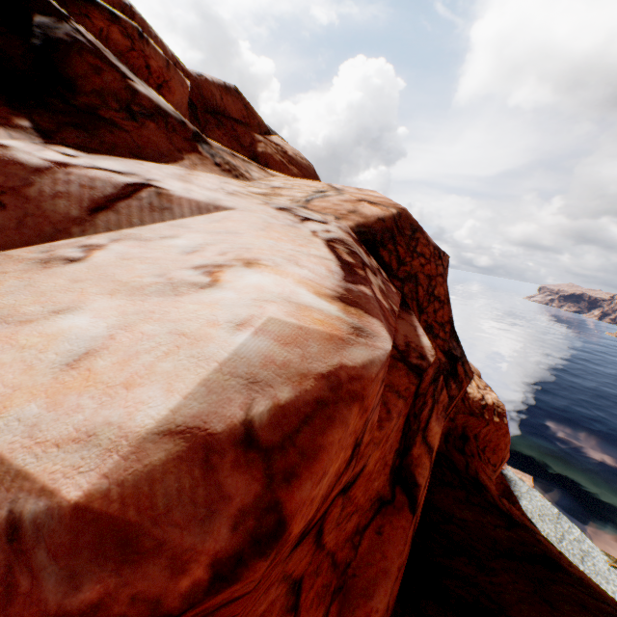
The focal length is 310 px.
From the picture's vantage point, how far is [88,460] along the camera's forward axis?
1.75 m

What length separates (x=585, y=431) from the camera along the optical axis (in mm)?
46781

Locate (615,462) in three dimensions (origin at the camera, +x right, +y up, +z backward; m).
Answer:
(39.81, -19.94, -40.00)

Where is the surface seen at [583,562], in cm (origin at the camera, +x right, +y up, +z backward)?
(2148, -1983, -2408)

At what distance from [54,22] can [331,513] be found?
39.0 ft

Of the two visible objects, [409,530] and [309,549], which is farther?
[409,530]

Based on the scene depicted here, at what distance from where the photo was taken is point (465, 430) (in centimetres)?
1379

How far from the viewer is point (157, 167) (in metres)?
6.98

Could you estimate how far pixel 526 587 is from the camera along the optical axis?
22.4ft

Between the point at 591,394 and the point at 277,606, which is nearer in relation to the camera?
the point at 277,606

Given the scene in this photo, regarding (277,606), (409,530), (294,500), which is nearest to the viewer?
(294,500)

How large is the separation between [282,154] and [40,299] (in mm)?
20403

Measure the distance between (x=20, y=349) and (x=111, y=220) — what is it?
320 centimetres

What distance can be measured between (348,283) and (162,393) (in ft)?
9.00

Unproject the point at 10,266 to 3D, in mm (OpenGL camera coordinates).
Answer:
(-3687, 518, -3812)

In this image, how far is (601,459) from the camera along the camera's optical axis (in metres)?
40.2

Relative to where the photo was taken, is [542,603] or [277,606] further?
[542,603]

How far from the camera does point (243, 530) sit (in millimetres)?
1883

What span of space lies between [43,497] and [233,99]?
23591mm

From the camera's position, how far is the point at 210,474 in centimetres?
193

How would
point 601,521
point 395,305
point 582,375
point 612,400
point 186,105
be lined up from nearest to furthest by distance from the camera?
point 395,305
point 186,105
point 601,521
point 612,400
point 582,375

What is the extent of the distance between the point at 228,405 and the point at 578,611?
9397mm

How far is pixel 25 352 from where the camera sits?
2.48m
